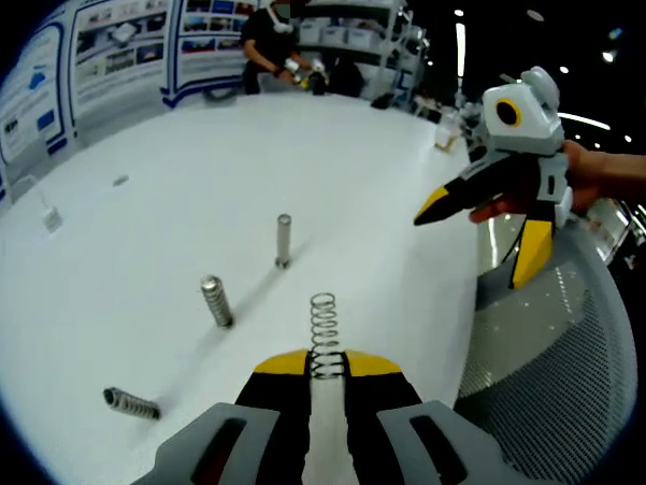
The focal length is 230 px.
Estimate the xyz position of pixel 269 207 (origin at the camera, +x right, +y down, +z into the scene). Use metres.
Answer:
(-0.072, -0.048, 0.297)

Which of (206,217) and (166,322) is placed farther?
(206,217)

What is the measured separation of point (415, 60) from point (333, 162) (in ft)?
10.444

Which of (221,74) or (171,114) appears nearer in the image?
(171,114)

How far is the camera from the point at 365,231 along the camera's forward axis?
0.288 meters

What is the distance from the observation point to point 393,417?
1.94 inches

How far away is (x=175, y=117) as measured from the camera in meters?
0.651

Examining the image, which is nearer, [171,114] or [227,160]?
[227,160]

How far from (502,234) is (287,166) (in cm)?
248.9

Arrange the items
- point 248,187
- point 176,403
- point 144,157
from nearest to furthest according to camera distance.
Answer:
point 176,403 < point 248,187 < point 144,157

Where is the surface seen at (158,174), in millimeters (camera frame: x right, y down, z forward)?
(-304, -126, 329)

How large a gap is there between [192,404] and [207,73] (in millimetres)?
2557

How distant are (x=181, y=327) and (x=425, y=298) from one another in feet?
0.790

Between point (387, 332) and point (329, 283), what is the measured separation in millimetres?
74

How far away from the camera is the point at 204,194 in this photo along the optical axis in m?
0.300

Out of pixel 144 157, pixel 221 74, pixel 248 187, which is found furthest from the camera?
pixel 221 74

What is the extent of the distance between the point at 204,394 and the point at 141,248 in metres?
0.185

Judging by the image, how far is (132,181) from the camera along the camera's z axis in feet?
1.008

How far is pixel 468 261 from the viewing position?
277 millimetres

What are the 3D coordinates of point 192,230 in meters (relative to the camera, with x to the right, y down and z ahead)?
(-0.157, -0.015, 0.244)

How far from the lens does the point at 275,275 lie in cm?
21.8

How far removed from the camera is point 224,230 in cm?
25.2

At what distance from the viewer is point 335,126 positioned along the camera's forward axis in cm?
66.4
